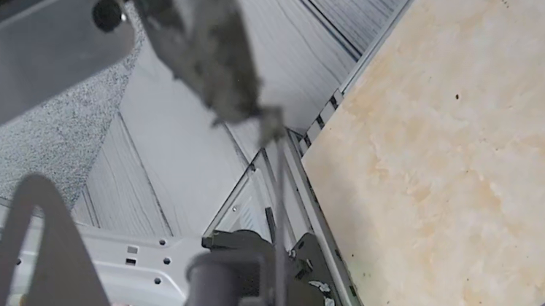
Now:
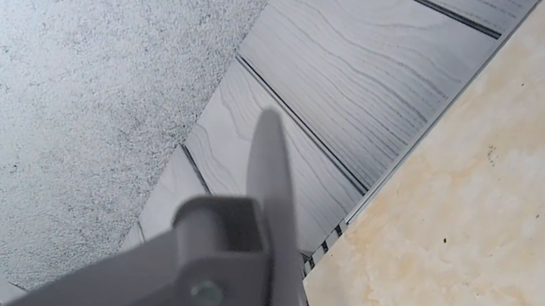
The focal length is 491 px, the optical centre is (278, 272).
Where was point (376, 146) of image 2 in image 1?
[368, 1]
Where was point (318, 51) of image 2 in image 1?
out of view
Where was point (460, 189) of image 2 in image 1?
[471, 40]
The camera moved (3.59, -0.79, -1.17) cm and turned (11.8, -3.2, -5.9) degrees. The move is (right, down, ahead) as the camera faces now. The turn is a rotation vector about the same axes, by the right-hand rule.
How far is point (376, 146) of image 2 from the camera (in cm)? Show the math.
Same point in image 1: (368, 1)
Lens distortion: small, but non-square pixels can throw off triangulation
Estimated depth ≈ 64.2 cm
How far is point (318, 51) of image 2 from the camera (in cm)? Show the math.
Same point in image 1: out of view, so can't triangulate
Estimated depth ≈ 58.1 cm
